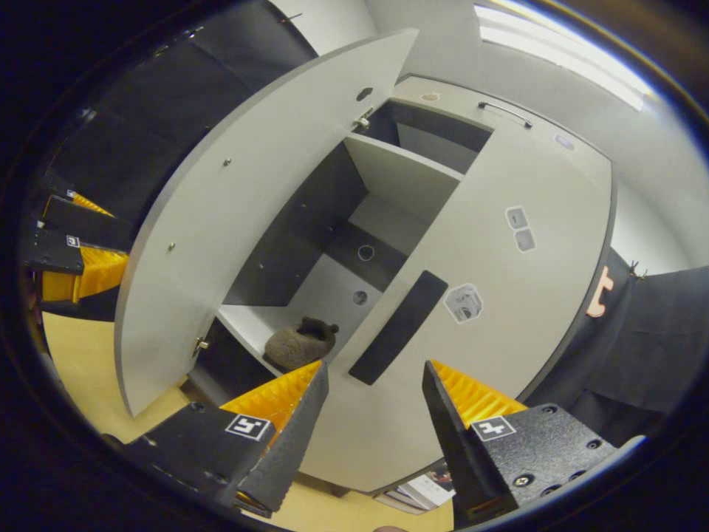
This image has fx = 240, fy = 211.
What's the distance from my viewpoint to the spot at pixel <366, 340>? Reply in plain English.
25.2 centimetres or so.
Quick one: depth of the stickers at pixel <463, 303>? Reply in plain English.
The camera is 23.4 centimetres from the stickers at pixel <463, 303>.
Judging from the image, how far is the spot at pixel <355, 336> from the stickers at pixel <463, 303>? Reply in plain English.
The distance is about 12.7 centimetres.
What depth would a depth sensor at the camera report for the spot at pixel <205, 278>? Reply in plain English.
Estimated at 32.9 centimetres.
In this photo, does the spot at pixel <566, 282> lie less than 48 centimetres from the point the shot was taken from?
yes
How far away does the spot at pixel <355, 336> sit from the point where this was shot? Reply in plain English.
It's about 25.7 centimetres away.
